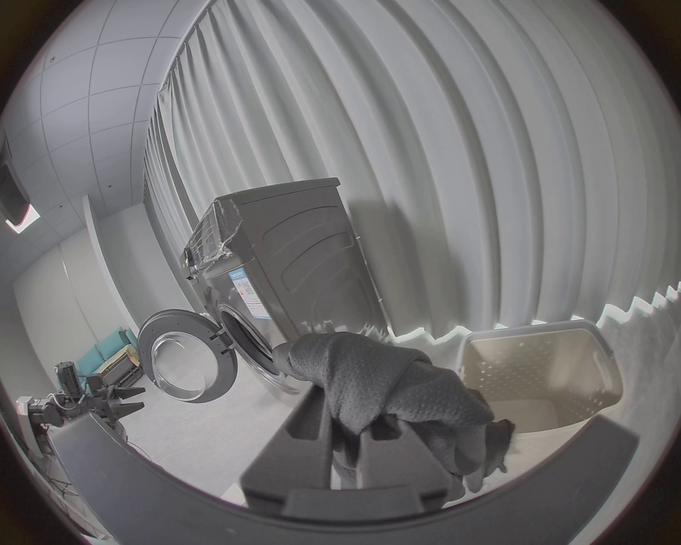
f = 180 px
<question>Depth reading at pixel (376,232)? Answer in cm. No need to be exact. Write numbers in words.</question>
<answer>Seventy-seven centimetres.</answer>
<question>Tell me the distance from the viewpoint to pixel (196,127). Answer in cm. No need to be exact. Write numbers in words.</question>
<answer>Ninety-two centimetres.</answer>
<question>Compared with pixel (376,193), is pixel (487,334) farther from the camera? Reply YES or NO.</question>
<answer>NO.</answer>
